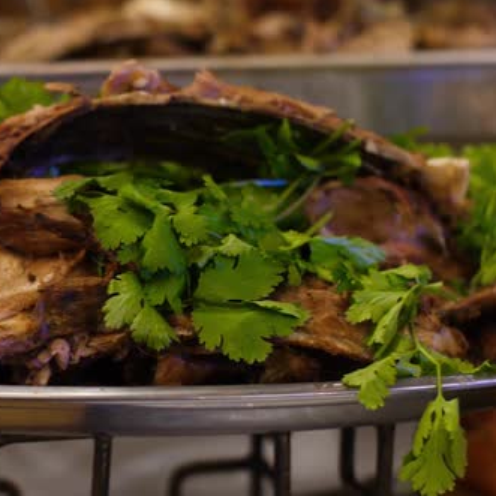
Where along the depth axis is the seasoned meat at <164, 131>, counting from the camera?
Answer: 59.4 centimetres
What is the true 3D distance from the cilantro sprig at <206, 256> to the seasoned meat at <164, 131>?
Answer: 7.9 centimetres
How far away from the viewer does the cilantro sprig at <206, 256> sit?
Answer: 53.6 centimetres
